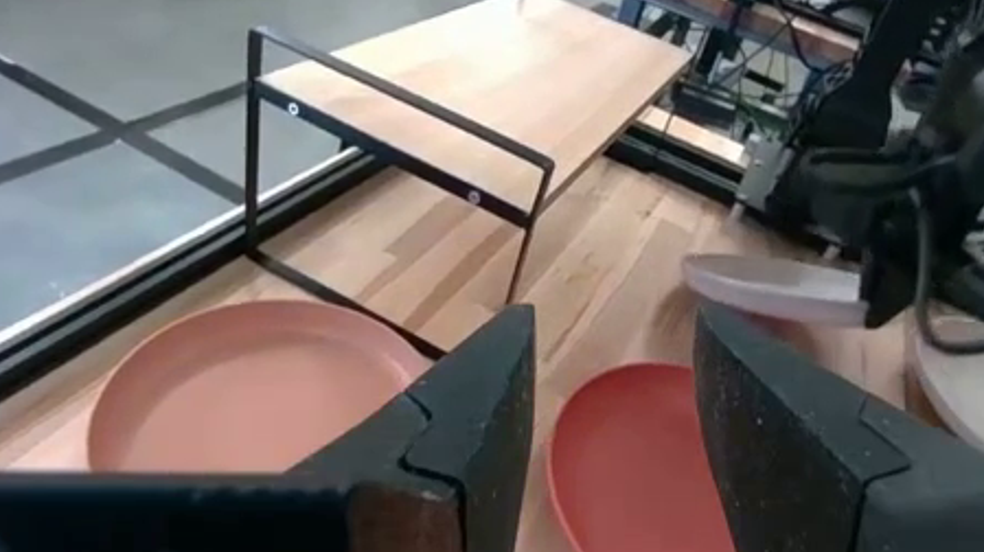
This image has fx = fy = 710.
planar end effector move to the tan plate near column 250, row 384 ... 0.198 meters left; 0.188 meters down
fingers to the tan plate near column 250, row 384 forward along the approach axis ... 0.270 meters
